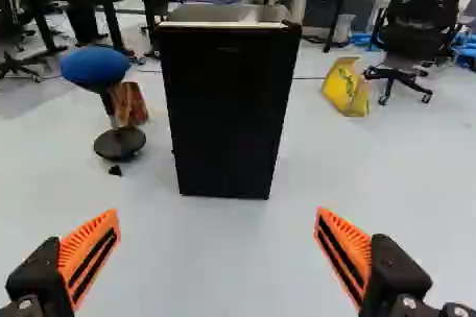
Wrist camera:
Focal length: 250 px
Is the small black fridge small enough across to fit a 30 cm opening? (yes/no) No
what depth is the blue-topped stool at ~110 cm
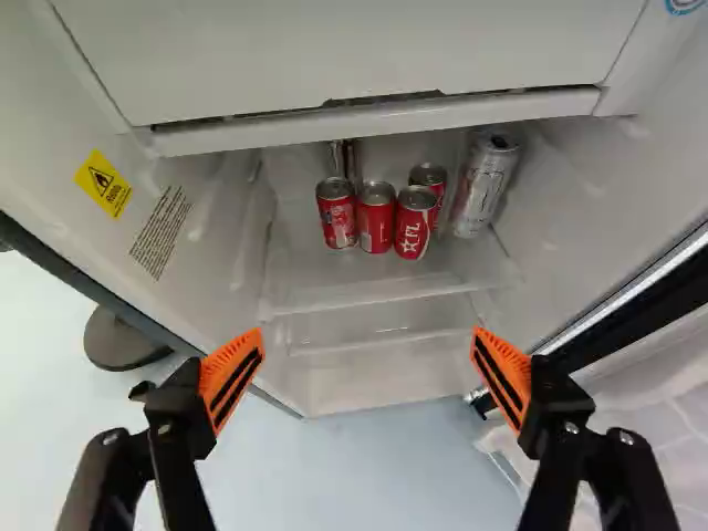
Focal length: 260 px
Is the tall silver can small enough across to fit a 10 cm opening? (yes/no) Yes
what depth is the tall silver can at ~36 cm
